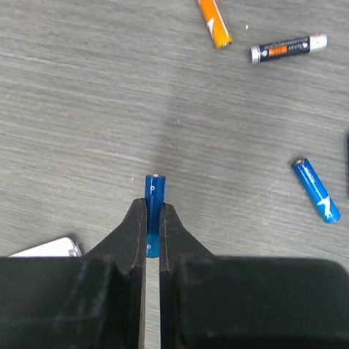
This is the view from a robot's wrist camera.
Operator: I need the actual distance from the spot at (130, 138) to the blue battery at pixel (154, 195), not the on-screen one.
Robot: 6.1 cm
Operator: Kindly provide the distance between the spot at (325, 332) and the spot at (63, 88).
Robot: 19.6 cm
Operator: What's the distance to the spot at (63, 88) from the camera position?
Robot: 18.7 cm
Operator: Measure how much further back the spot at (271, 164) is relative to the spot at (202, 328).
Robot: 14.6 cm
Operator: distance from camera to the spot at (257, 136)?
Robot: 18.2 cm
Operator: Quick one: depth of the blue battery at pixel (154, 195)?
Robot: 14.2 cm
